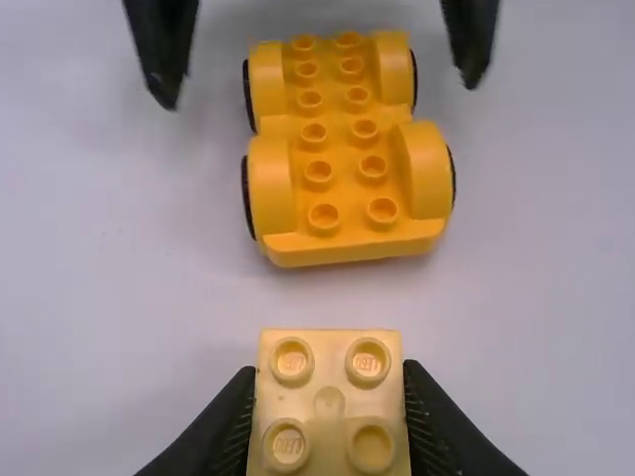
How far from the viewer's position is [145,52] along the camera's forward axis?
11.9 cm

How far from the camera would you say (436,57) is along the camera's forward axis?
182 millimetres

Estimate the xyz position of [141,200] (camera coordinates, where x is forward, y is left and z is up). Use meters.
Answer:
(0.143, 0.063, 0.013)

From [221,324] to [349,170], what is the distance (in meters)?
0.059

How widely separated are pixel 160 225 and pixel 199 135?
4.3cm

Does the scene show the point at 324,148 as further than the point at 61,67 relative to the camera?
No

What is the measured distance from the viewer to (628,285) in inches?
4.71

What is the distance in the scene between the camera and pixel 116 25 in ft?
0.667

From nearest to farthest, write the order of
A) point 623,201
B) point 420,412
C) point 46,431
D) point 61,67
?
point 420,412 → point 46,431 → point 623,201 → point 61,67

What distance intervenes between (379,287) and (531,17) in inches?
6.74

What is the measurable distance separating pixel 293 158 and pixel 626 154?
12.7cm

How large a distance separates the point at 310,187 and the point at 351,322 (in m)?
0.041

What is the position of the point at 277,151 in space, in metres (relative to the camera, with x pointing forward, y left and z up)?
(0.110, 0.011, 0.024)

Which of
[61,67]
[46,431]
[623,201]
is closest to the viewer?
[46,431]

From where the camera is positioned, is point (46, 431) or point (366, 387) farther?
point (46, 431)

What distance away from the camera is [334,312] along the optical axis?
0.119 m

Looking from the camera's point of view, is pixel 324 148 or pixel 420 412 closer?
pixel 420 412

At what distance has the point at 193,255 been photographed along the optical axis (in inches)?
5.13

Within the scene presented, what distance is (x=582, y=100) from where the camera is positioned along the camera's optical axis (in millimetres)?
164

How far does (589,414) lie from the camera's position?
0.331ft

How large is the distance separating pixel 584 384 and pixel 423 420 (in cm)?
6.5

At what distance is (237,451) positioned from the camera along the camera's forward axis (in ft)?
0.235

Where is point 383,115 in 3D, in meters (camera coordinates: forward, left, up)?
(0.133, -0.022, 0.041)
